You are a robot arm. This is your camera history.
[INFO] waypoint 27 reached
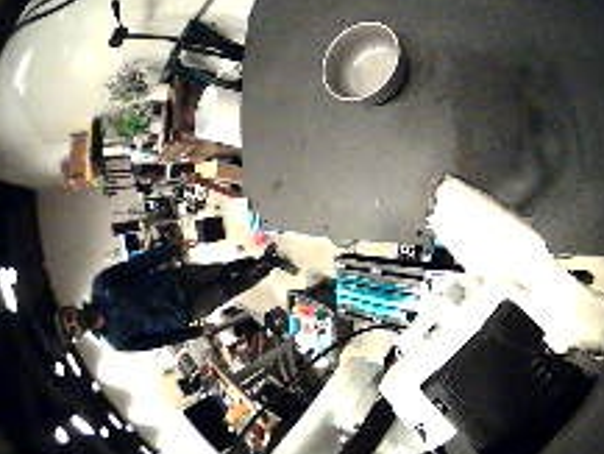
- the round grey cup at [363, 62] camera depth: 33.0 cm
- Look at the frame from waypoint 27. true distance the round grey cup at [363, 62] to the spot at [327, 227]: 34.8 cm
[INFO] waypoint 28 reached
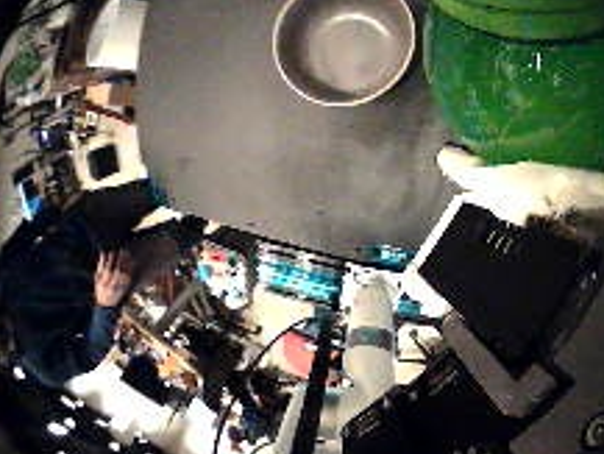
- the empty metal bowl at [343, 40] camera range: 19.8 cm
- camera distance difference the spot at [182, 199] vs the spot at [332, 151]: 14.9 cm
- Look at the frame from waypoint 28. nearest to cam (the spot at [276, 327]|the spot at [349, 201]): The spot at [349, 201]
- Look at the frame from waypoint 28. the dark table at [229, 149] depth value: 33.5 cm
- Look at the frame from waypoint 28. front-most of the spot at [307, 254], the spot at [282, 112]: The spot at [282, 112]
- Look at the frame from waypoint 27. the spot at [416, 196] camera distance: 31.8 cm
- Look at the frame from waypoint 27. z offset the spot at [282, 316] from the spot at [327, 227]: 186.9 cm
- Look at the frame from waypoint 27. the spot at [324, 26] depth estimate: 38.7 cm
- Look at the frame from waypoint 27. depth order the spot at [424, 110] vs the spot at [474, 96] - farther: The spot at [424, 110]
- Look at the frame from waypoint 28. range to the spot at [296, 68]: 20.7 cm
